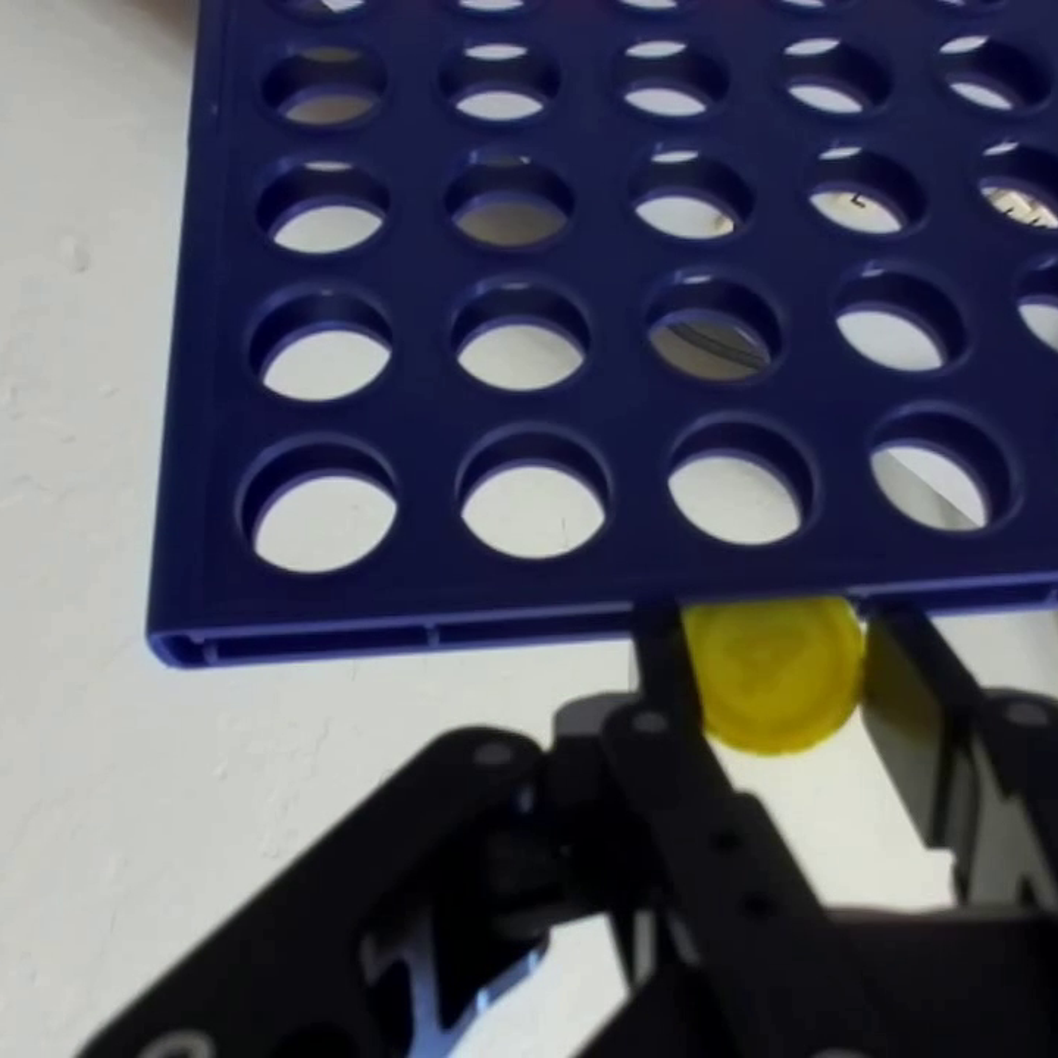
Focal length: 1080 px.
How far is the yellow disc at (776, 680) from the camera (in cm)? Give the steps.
Physical size ~ 2.4 cm
Endpoints: (771, 599), (781, 756)
Size in pixels = sqrt((781 - 771)**2 + (756 - 599)**2) = 157 px
Depth = focal length * physical size / size in pixels = 1080 * 2.4 / 157 = 16.5 cm
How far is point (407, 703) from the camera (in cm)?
33.7
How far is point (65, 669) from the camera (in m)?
0.26
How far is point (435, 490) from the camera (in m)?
0.17
